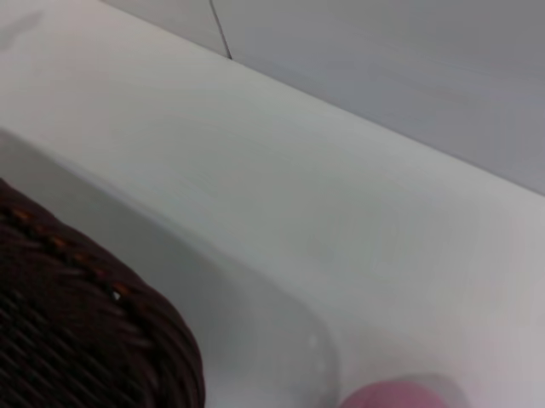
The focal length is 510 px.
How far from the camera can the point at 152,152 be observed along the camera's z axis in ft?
1.16

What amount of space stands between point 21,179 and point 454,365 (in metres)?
0.30

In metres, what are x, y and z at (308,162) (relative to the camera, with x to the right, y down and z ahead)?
(0.020, -0.028, 0.332)

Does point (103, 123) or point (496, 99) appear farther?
point (103, 123)

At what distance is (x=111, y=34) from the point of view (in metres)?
0.42

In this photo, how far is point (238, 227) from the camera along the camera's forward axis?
31.8cm

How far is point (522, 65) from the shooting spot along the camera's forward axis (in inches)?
8.68

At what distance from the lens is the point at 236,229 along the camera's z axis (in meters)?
0.32

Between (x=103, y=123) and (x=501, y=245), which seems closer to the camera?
(x=501, y=245)

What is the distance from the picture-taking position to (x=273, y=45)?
32.5 cm

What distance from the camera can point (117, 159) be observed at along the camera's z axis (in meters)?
0.36

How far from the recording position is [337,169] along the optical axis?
327 mm

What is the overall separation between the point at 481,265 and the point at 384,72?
11.8 cm

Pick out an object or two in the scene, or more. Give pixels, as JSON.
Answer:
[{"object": "peach", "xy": [392, 398]}]

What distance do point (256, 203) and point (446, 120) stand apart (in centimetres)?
12.2

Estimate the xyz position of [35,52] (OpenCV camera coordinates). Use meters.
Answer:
(-0.198, -0.125, 0.423)

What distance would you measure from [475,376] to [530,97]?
0.14 metres
